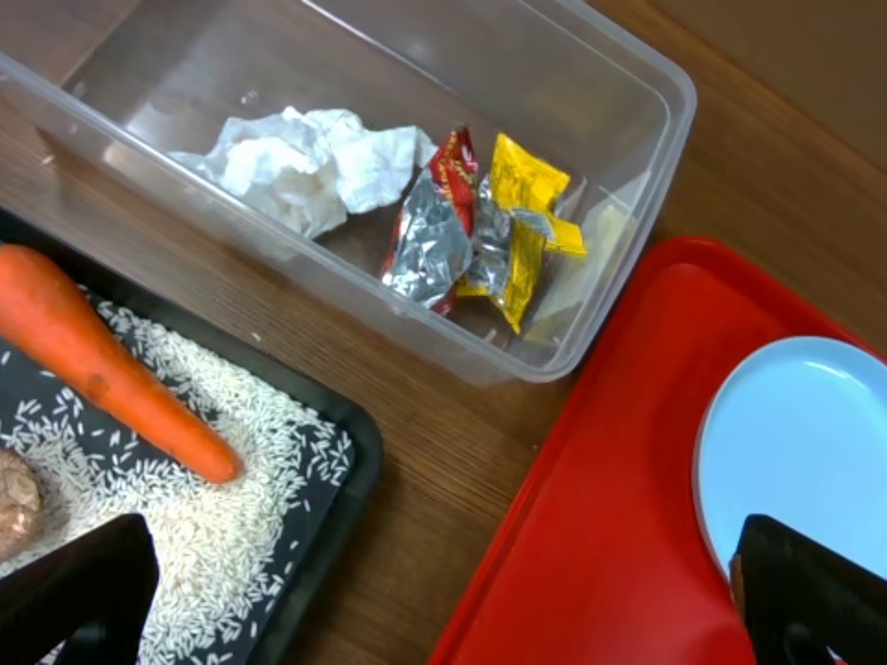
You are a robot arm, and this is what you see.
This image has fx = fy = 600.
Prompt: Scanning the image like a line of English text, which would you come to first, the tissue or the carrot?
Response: the carrot

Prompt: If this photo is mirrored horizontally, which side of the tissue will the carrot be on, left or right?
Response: right

